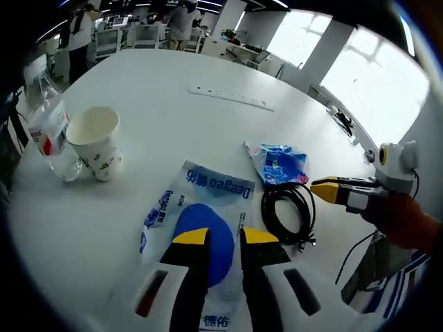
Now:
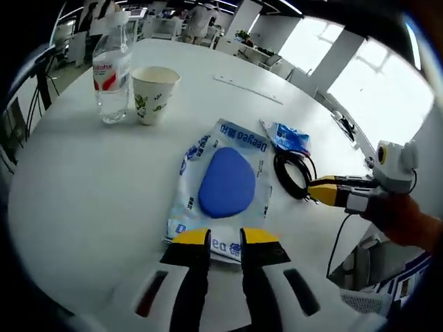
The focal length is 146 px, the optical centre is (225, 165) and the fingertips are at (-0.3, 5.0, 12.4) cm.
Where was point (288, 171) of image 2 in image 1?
[279, 215]
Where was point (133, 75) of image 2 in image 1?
[67, 133]
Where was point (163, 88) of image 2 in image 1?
[99, 146]
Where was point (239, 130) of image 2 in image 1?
[212, 176]
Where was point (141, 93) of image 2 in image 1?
[80, 154]
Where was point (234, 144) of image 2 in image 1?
[206, 195]
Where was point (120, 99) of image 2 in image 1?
[69, 154]
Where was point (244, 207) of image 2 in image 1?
[220, 278]
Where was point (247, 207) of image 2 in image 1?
[224, 276]
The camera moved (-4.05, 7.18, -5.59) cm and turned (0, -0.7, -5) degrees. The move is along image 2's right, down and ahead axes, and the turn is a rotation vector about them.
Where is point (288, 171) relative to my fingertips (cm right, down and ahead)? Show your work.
Same point in image 1: (279, 215)
Lens distortion: too large to triangulate
Depth by eye ~ 27.8 cm
Right of the camera ~ 12.7 cm
Down from the camera ~ 1.3 cm
Offset = (right, down, depth) - fingertips = (12.7, 1.3, 27.8) - (-0.3, 5.0, 12.4) = (13.0, -3.7, 15.4) cm
If I closed now, would that point be between the fingertips? no
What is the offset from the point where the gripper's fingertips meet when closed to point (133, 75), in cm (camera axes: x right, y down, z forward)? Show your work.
Same point in image 1: (67, 133)
Lens distortion: too large to triangulate
Depth by eye ~ 14.3 cm
Right of the camera ~ -12.8 cm
Down from the camera ~ -12.5 cm
Offset = (right, down, depth) - fingertips = (-12.8, -12.5, 14.3) - (-0.3, 5.0, 12.4) = (-12.5, -17.5, 1.9) cm
If I closed now, would that point be between the fingertips? no
